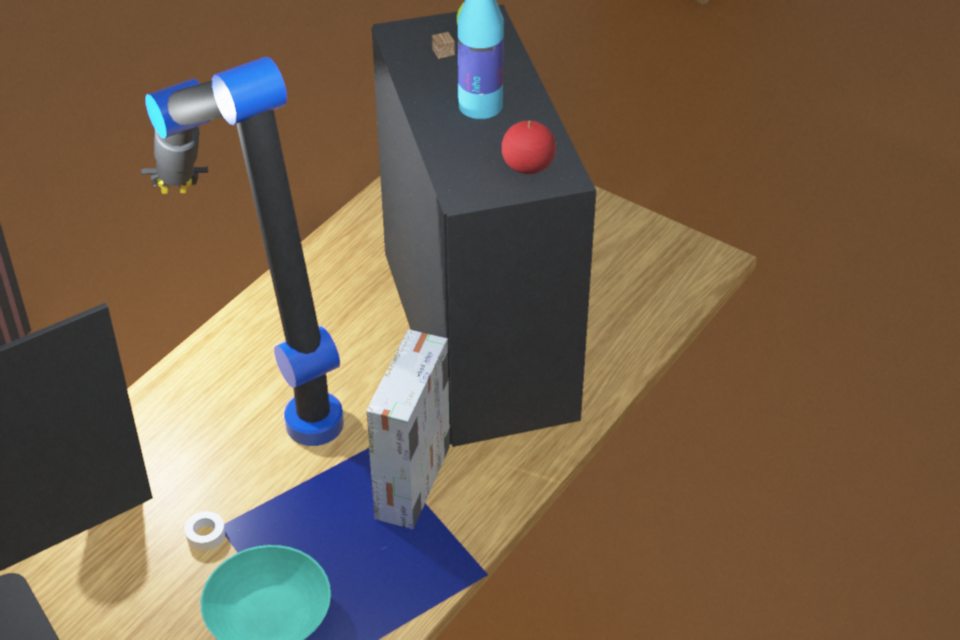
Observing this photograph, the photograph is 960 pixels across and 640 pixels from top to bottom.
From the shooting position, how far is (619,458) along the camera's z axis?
10.131ft

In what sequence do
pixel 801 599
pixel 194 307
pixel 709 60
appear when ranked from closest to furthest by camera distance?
pixel 801 599
pixel 194 307
pixel 709 60

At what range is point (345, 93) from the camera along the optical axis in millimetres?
3943

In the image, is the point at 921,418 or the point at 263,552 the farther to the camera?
the point at 921,418

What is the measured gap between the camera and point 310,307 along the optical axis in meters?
2.15

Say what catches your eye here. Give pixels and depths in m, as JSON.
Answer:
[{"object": "bowl", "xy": [265, 595], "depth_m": 2.093}, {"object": "block", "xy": [443, 45], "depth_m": 2.199}]

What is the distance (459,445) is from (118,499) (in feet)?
1.69

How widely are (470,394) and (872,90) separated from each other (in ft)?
6.96

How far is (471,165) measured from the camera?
204.2cm

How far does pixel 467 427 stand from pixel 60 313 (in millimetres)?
1440

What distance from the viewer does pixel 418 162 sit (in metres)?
2.09

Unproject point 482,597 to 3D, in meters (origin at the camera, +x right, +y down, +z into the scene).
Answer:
(0.005, 0.508, 2.853)

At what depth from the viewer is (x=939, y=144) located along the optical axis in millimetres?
3794

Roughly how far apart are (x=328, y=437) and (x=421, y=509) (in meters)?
0.19

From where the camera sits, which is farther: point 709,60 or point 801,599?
point 709,60

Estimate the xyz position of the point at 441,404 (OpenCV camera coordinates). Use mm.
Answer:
(-54, 118, 2174)

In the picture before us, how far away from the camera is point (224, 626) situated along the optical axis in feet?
6.72

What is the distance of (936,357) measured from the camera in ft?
10.78
